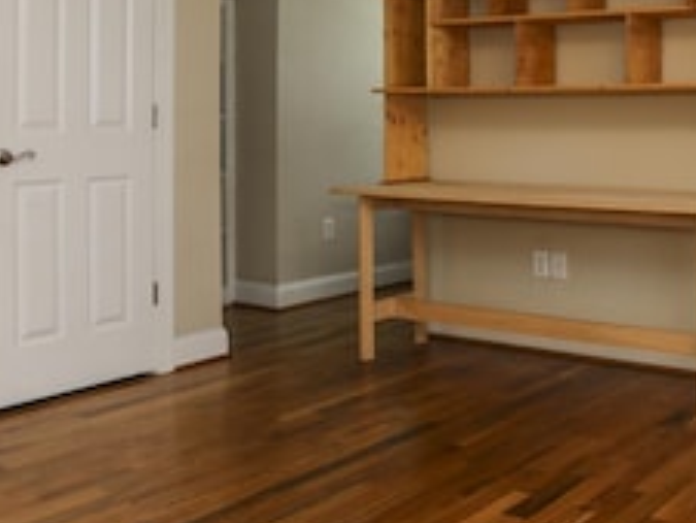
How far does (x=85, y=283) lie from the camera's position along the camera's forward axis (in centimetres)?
466

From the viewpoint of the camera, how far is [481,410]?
4.17 m

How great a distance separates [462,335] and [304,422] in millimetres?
1578

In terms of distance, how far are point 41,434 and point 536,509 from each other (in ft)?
6.18

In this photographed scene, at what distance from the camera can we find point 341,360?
5.12 m

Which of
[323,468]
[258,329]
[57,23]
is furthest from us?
[258,329]

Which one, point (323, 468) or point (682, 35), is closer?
point (323, 468)

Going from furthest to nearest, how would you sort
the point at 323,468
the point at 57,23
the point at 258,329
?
1. the point at 258,329
2. the point at 57,23
3. the point at 323,468

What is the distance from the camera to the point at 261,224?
261 inches

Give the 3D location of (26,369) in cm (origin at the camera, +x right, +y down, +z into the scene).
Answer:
(-118, 40, 449)

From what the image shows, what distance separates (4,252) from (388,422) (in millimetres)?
1570

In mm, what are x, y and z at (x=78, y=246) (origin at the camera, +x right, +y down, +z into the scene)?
(-1030, -68, 4617)

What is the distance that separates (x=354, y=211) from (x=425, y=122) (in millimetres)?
1478

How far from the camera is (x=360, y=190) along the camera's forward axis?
506 centimetres

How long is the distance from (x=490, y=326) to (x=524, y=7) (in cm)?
151

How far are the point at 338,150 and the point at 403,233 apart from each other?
2.56 ft

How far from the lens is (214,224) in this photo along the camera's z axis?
5.12 m

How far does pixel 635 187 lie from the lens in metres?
4.76

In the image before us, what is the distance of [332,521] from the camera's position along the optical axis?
3093 mm

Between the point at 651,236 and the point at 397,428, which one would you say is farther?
the point at 651,236

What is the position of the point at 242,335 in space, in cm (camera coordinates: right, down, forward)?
(-51, 37, 579)

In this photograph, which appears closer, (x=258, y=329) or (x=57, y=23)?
(x=57, y=23)

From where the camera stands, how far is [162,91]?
190 inches
